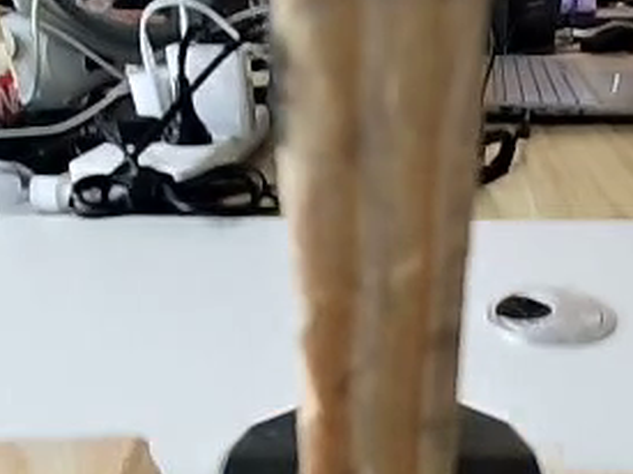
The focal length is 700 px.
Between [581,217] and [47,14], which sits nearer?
[581,217]

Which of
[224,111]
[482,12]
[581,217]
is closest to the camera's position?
[482,12]

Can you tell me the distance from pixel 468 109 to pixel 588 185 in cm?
52.1

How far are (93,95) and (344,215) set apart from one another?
26.20 inches

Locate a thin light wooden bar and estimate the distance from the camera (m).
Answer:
(376, 125), 0.052 m

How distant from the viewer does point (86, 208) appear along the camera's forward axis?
0.49m

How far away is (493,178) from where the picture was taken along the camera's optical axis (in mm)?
556

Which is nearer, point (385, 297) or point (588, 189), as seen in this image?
point (385, 297)

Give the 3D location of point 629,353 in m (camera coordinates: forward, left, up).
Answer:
(0.287, -0.135, -0.049)

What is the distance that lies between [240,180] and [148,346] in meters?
0.21

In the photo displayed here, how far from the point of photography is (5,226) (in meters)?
0.48

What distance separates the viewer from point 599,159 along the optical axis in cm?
59.9

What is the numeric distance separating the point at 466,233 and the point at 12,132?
1.960 feet

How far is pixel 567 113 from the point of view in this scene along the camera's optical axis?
2.393 feet

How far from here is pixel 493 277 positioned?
366 millimetres

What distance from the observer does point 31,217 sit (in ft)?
1.61

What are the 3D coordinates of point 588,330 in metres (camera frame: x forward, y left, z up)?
(0.306, -0.123, -0.041)

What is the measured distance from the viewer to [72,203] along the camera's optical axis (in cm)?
49.5
